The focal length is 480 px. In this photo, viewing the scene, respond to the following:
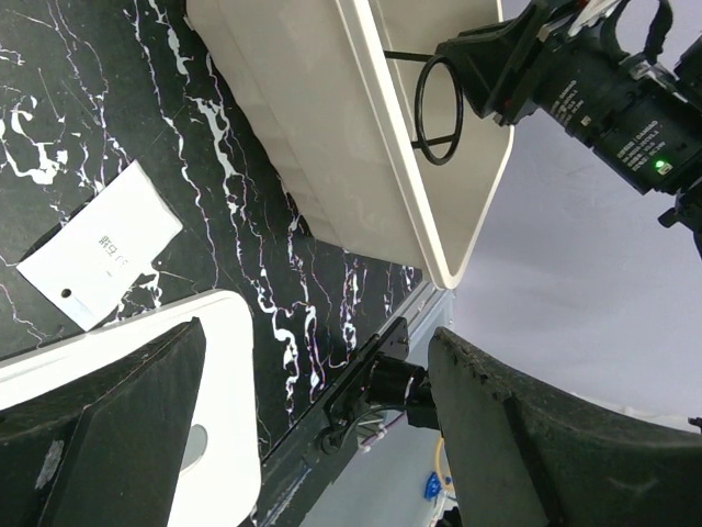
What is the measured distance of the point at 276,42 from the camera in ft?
0.904

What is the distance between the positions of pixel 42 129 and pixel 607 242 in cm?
68.0

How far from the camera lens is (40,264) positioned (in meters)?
0.249

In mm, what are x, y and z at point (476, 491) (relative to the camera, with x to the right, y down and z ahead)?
(26, 48, 101)

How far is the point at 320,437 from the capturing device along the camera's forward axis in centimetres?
53.8

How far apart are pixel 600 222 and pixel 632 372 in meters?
0.258

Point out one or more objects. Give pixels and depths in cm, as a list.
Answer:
- small green light (657, 165): 30.9 cm

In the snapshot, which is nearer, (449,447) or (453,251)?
(449,447)

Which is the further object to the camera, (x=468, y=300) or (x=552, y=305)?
(x=468, y=300)

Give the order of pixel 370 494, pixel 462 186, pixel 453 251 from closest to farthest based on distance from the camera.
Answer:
pixel 453 251 → pixel 462 186 → pixel 370 494

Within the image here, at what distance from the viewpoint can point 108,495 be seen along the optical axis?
79 millimetres

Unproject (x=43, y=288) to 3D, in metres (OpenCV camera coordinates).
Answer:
(-0.172, 0.014, 0.253)

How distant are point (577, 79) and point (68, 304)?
346mm

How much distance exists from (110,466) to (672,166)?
1.126 ft

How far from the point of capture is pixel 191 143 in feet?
1.081

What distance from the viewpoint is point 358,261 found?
1.825 feet

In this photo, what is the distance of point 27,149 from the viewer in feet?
0.780

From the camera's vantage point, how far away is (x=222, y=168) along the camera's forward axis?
358mm
